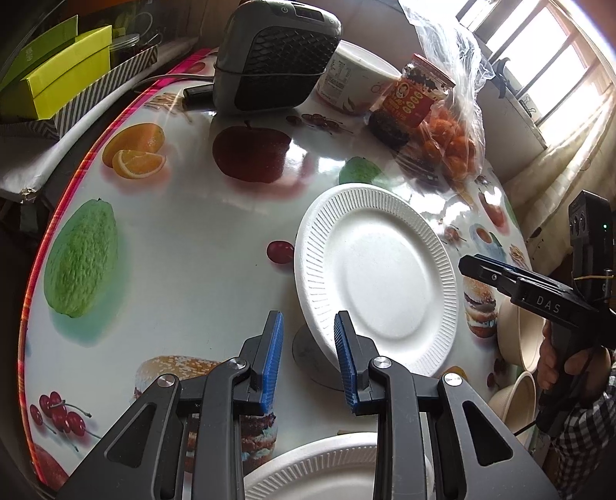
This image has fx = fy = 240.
### Quick one: depth of the spot at pixel 197,265?
14.4 cm

### Tell me how far it is between the spot at pixel 197,326 and the spot at pixel 261,168.
13.8 cm

### how far the spot at pixel 194,260 from the spot at pixel 213,126
14.2 cm

